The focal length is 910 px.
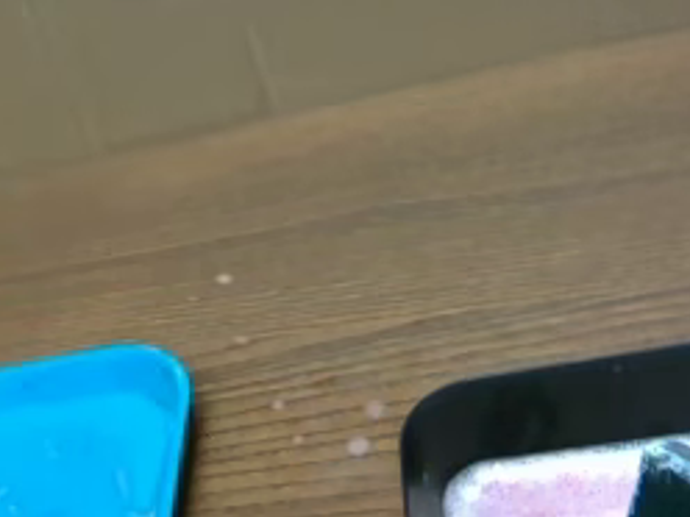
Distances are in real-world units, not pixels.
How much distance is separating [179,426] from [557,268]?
0.182 m

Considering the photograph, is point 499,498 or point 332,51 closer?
point 499,498

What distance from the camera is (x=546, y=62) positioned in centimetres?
60.7

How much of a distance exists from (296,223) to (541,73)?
7.71 inches

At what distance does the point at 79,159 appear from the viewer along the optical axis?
2.235 ft

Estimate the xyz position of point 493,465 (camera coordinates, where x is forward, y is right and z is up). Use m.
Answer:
(0.324, 0.048, -0.068)

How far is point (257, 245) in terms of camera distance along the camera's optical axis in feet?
1.657

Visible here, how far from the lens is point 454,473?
0.320 metres

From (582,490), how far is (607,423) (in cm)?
2.3

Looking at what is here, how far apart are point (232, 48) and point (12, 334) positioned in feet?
0.853

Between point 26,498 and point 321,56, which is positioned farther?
point 321,56

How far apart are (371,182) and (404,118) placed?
0.261 feet

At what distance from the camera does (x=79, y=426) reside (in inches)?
15.98

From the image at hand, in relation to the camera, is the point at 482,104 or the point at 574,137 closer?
the point at 574,137

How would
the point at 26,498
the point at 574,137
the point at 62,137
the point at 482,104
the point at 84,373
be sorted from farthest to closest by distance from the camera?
the point at 62,137 → the point at 482,104 → the point at 574,137 → the point at 84,373 → the point at 26,498

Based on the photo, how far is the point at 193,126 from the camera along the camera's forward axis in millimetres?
665

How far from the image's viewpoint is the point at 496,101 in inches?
22.77

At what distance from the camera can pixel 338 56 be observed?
2.054 ft

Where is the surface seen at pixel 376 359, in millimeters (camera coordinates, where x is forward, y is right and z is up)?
(403, 12, -43)

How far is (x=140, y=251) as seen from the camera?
1.749 feet

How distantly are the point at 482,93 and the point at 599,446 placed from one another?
1.039ft

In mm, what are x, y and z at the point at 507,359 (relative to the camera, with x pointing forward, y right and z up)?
(384, 63, -39)

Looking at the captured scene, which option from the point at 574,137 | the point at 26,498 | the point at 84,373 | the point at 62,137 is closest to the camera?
the point at 26,498
